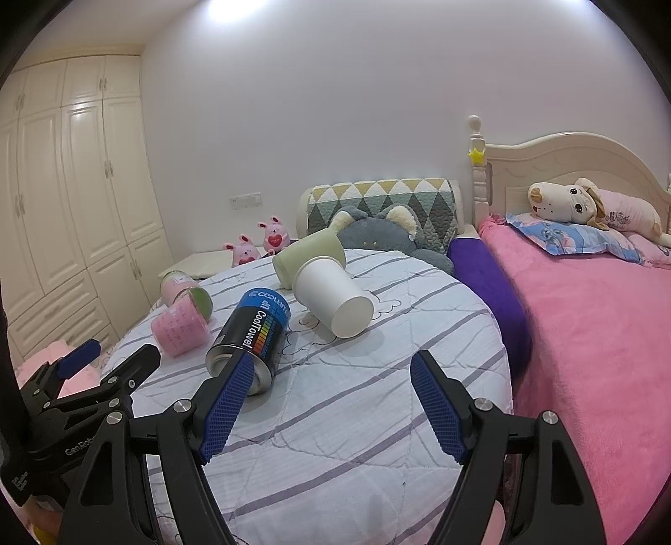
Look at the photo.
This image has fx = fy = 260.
the white paper cup est. width (millimetres): 56
the grey plush cat z-depth (millimetres): 945
measured distance the white paper cup near (322, 286) to the grey plush cat near (394, 227) (millimetres): 741
the white paper cup len (millimetres): 106
